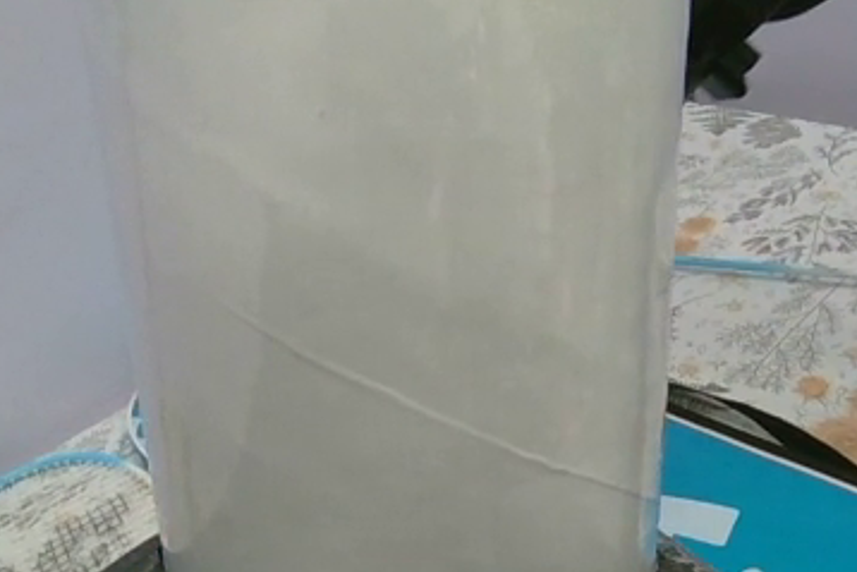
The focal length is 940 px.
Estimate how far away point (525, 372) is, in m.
0.082
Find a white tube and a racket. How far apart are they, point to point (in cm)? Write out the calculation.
White tube: pixel (391, 63), depth ≈ 7.1 cm
Racket: pixel (51, 522), depth ≈ 66.4 cm
Offset in the image plane ≈ 28.6 cm
Depth offset = 66.4 - 7.1 = 59.3 cm
Distance = √(offset in the image plane² + depth offset²) = √(28.6² + 59.3²) = 65.8 cm
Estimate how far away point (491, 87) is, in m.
0.073
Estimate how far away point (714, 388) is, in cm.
61.0
